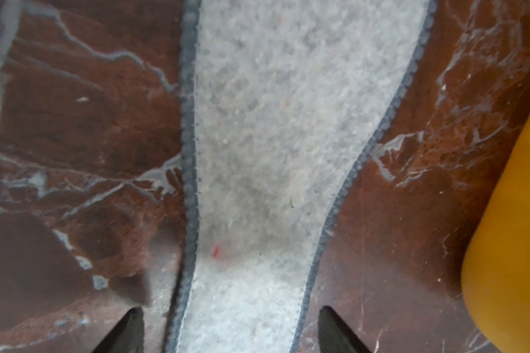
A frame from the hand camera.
Prompt: Euclidean distance, fingertips → the grey insole at x=285, y=84? Use cm.
Response: About 8.1cm.

